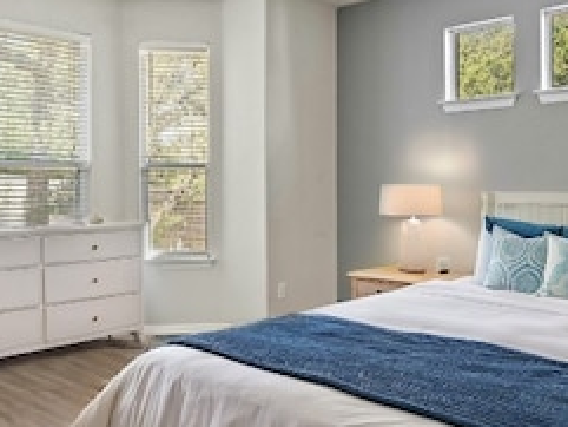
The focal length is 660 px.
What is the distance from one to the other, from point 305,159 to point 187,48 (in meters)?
1.34

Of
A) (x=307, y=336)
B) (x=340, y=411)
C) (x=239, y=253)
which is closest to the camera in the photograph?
(x=340, y=411)

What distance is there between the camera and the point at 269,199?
5.23 m

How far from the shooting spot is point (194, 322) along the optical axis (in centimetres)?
559

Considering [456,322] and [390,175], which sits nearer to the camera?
[456,322]

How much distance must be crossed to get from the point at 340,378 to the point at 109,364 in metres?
2.92

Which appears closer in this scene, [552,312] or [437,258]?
[552,312]

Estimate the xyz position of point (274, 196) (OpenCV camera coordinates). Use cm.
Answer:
(-4, -13, 526)

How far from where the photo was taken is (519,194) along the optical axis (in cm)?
429

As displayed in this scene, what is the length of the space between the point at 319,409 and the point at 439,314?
118cm

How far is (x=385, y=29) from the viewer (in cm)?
524

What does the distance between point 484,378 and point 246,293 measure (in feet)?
11.2

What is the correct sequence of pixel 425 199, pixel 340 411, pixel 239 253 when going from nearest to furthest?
pixel 340 411, pixel 425 199, pixel 239 253

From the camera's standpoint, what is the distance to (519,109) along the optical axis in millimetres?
4362

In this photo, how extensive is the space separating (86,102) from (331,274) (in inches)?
94.1

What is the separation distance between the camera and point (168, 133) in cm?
561

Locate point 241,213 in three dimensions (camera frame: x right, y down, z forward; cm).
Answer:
(-31, 0, 542)

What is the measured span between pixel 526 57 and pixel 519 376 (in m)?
2.85

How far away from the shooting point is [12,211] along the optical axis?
16.8 ft

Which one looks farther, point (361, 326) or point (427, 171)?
point (427, 171)

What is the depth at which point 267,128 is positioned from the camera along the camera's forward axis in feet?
17.1

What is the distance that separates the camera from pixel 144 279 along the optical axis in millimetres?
5575

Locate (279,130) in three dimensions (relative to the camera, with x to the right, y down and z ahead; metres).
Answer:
(-0.01, -0.65, 5.28)
